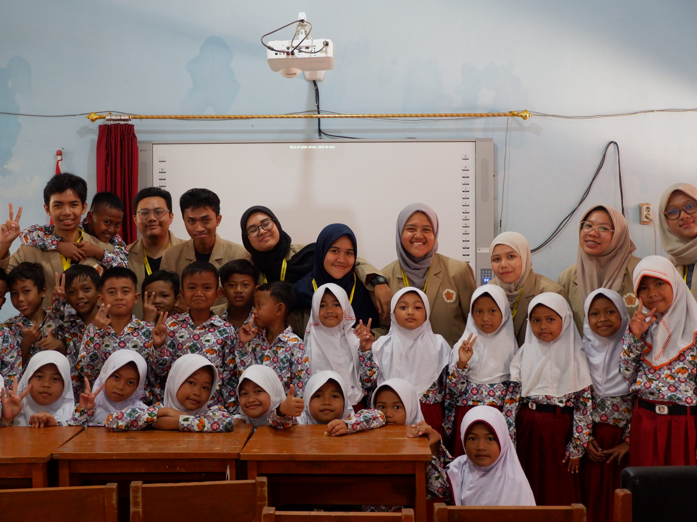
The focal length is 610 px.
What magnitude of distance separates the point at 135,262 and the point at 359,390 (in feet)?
4.64

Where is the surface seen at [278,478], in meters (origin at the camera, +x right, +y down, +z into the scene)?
(-0.24, 0.74, 2.07)

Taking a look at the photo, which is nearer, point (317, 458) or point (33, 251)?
point (317, 458)

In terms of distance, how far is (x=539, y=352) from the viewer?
8.41ft

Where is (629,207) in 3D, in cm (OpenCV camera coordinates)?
(204, -39, 448)

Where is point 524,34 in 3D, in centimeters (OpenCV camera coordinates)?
(128, -165, 446)

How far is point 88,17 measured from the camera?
4.45m

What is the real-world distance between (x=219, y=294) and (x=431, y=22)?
280cm

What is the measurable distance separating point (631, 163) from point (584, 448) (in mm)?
2700

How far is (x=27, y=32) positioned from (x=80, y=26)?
39 centimetres

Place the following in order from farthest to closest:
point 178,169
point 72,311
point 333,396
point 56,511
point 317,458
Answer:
1. point 178,169
2. point 72,311
3. point 333,396
4. point 317,458
5. point 56,511

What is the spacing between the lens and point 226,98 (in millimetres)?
4453

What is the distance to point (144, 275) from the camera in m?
3.18

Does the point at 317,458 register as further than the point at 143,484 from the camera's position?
Yes

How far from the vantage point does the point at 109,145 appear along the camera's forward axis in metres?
4.27

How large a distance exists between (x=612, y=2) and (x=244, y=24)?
8.79 feet

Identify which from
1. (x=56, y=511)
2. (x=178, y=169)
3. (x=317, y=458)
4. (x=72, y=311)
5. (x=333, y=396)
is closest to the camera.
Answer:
(x=56, y=511)

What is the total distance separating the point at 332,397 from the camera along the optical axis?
242cm

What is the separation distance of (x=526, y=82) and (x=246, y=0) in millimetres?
2128

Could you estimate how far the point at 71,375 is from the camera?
270 centimetres

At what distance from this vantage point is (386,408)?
2423mm

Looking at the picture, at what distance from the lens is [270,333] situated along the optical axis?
106 inches

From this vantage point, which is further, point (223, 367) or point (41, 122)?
point (41, 122)
